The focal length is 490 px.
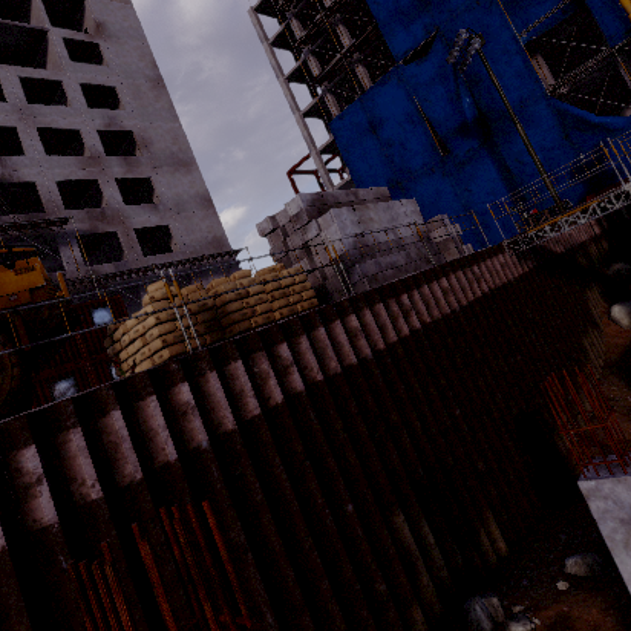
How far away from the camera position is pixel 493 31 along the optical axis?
29.7 metres

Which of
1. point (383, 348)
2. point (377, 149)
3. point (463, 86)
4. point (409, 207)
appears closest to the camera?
point (383, 348)

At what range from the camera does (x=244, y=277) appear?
9934mm

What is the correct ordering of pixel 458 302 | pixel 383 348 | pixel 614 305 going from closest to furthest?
pixel 383 348 → pixel 458 302 → pixel 614 305

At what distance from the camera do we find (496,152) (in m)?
31.7

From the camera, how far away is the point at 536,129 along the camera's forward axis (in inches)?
1169

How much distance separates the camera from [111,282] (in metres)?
32.2

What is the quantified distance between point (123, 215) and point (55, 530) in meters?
31.7

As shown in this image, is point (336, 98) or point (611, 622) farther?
point (336, 98)

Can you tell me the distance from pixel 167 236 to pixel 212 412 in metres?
32.6

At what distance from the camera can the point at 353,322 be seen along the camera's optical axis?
32.8 feet

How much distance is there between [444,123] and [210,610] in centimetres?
3580

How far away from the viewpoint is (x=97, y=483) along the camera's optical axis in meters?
6.15

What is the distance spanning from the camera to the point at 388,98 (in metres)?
36.0

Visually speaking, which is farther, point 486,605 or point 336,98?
point 336,98

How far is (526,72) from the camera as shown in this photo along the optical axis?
2913 cm

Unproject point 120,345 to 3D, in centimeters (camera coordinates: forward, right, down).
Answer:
(969, -374, 52)

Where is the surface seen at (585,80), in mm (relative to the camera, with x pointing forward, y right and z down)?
(28852, 17107, -14874)

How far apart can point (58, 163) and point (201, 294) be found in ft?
95.8

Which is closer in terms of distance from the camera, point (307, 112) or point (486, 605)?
point (486, 605)

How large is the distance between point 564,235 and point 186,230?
87.3ft

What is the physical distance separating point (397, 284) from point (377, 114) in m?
29.8

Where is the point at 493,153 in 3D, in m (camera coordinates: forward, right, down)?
(31.88, 12.17, -11.06)
